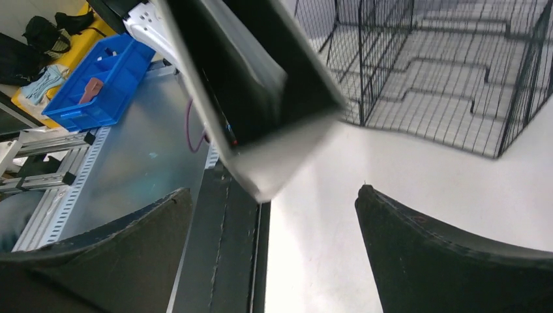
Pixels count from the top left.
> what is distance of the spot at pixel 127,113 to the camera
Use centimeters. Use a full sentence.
The spot at pixel 127,113 is at a depth of 79.6 centimeters.
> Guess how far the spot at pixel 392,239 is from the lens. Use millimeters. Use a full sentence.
Relative to the camera, the spot at pixel 392,239 sits at a depth of 105 millimeters.
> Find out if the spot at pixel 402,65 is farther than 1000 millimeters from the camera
no
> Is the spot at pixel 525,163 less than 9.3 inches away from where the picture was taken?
no
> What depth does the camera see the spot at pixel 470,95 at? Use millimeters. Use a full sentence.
In camera coordinates, the spot at pixel 470,95 has a depth of 502 millimeters.
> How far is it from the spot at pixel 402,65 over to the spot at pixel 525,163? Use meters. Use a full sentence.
Measured in 3D, the distance from the spot at pixel 402,65 to the spot at pixel 525,163 is 0.285 meters.
